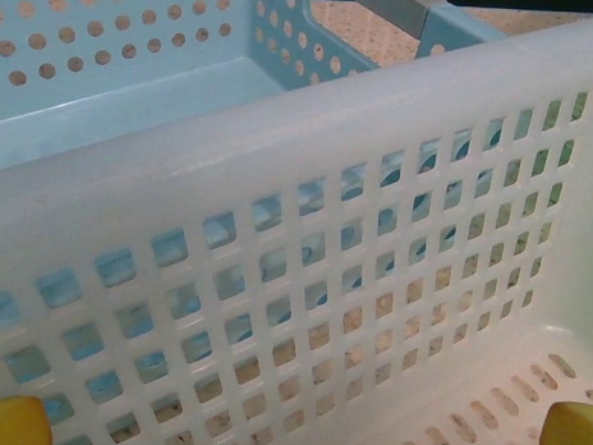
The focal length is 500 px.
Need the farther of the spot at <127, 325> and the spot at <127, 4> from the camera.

the spot at <127, 4>

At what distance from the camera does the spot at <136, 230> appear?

~8.9cm

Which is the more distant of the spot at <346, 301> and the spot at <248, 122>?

the spot at <346, 301>

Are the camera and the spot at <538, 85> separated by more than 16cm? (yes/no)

no

